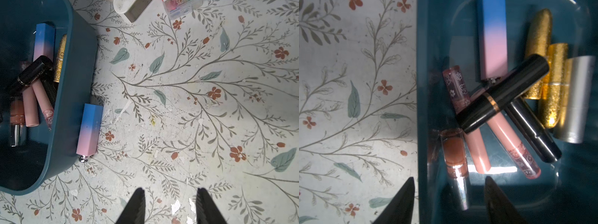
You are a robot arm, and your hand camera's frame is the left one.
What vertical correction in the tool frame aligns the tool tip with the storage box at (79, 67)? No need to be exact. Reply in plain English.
A correction of 3 centimetres up.
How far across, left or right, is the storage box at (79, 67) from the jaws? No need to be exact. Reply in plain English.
13 centimetres left.
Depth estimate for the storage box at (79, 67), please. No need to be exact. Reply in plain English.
Approximately 22 centimetres.
